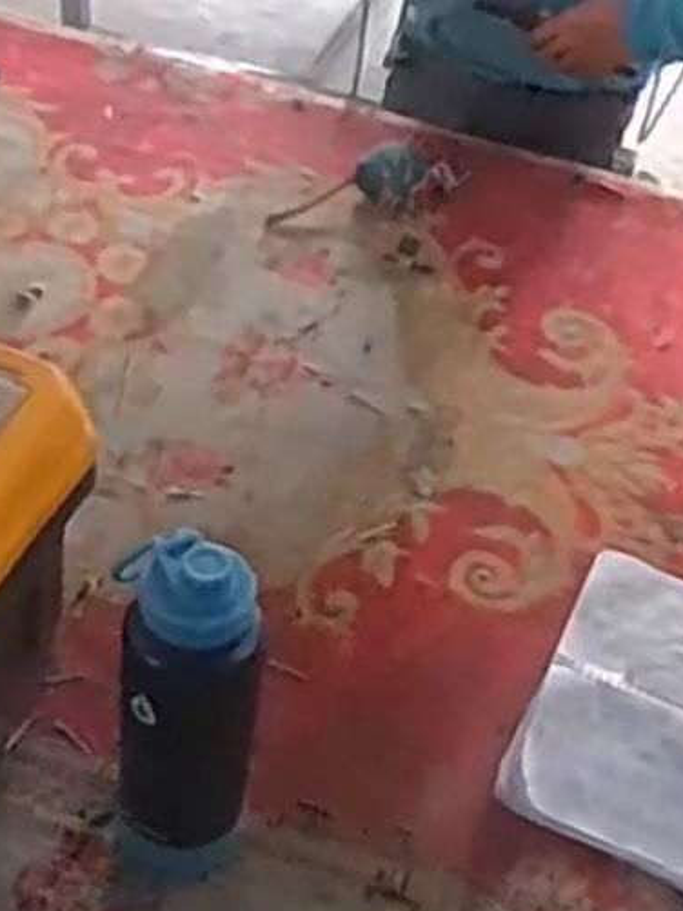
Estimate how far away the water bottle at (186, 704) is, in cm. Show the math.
Endpoints: (186, 527), (189, 881)
Physical size ≈ 23.8 cm
Size in the image = sqrt((189 - 186)^2 + (881 - 527)^2) = 354 px
Focal length ≈ 1270 px
Distance from the camera = focal length * physical size / size in the image = 1270 * 23.8 / 354 = 85.4 cm
